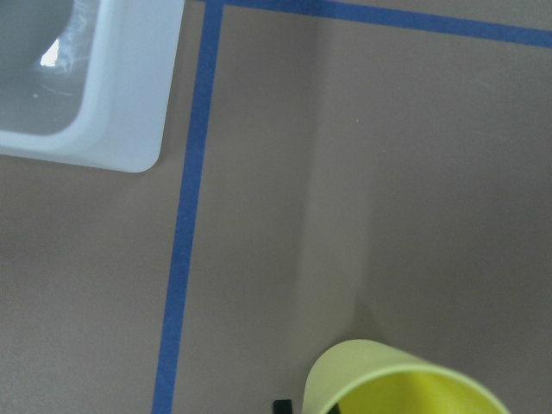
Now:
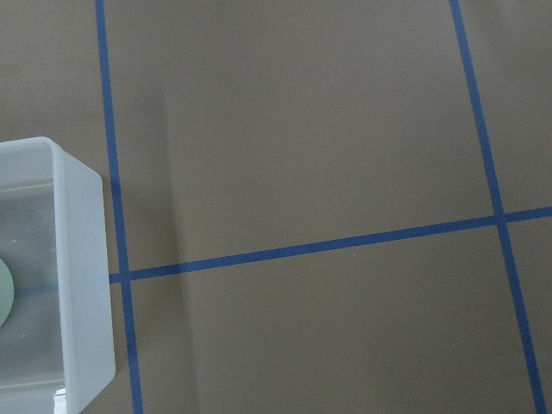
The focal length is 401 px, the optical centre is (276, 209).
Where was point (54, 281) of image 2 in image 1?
out of view
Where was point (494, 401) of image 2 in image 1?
out of view
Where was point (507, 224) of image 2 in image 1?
out of view
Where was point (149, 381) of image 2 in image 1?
[217, 193]
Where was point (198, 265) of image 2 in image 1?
[357, 13]
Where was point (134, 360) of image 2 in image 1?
[199, 147]
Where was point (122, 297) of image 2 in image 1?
[203, 32]
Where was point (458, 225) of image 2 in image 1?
out of view
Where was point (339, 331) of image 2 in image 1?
out of view
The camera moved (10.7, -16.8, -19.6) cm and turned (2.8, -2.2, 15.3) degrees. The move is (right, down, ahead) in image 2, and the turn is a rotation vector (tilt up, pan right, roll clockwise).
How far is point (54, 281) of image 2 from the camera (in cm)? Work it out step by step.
In image 1: out of view, so can't triangulate
Depth ≈ 42.8 cm
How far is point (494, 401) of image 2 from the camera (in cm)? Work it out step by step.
In image 1: out of view, so can't triangulate
Depth ≈ 40.1 cm
